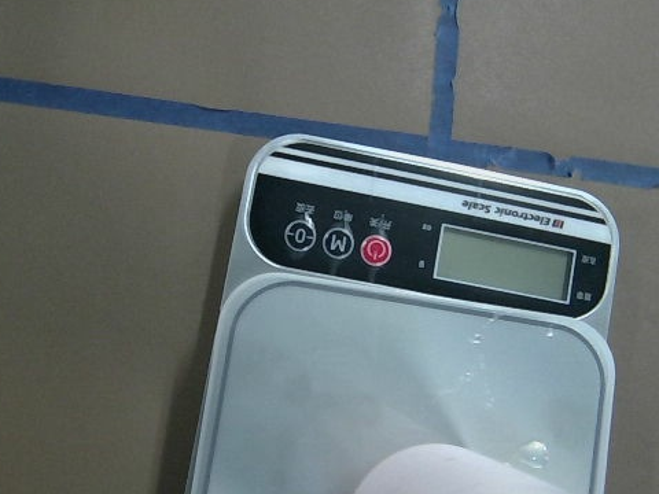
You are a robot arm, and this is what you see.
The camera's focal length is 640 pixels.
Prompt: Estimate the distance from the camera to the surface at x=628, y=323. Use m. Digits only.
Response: 0.272

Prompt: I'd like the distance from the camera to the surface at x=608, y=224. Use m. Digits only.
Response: 0.256

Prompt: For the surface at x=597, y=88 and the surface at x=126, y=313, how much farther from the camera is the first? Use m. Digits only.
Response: 0.038

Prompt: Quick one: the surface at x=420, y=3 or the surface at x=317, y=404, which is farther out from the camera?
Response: surface at x=420, y=3

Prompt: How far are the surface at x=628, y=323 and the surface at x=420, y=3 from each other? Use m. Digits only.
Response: 0.161

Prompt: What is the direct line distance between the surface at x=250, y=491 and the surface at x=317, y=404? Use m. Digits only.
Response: 0.037

